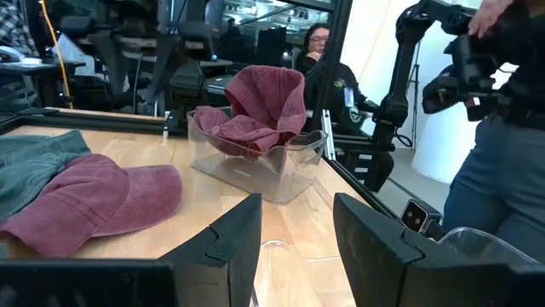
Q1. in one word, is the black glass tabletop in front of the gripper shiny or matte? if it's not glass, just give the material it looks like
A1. Wood

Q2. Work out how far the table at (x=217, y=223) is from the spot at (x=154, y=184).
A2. 14.4 inches

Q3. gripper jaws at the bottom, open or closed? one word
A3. Open

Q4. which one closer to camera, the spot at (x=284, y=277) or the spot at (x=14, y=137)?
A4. The spot at (x=284, y=277)

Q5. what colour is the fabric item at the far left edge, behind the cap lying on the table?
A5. It's a greyish teal green.

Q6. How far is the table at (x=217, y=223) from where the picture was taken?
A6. 3.0 inches

